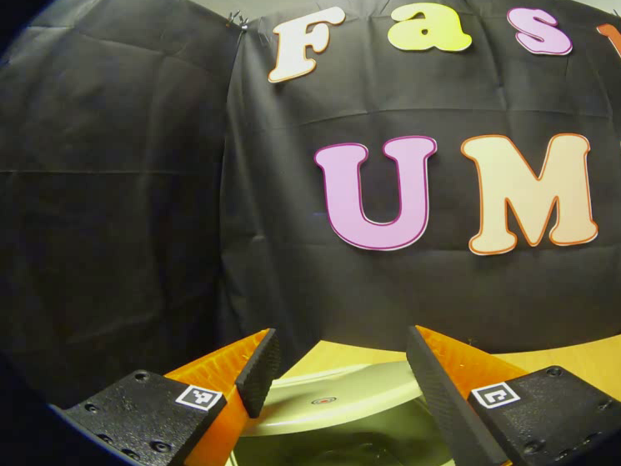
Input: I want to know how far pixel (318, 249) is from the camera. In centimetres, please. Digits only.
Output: 71
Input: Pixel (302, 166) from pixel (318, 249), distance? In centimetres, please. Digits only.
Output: 26
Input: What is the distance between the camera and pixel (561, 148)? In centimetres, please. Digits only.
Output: 35
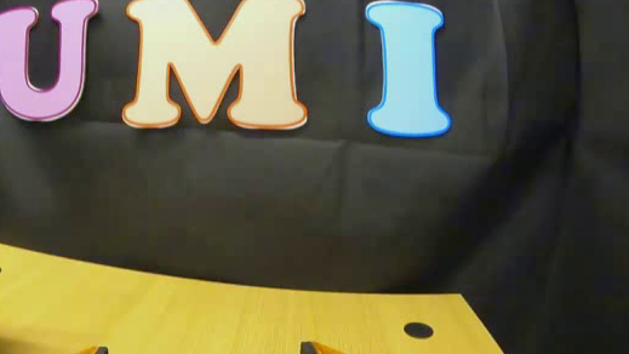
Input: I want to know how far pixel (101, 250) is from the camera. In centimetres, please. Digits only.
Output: 73
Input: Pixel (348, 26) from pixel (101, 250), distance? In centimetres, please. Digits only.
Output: 71
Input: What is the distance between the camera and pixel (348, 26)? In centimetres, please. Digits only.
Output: 71
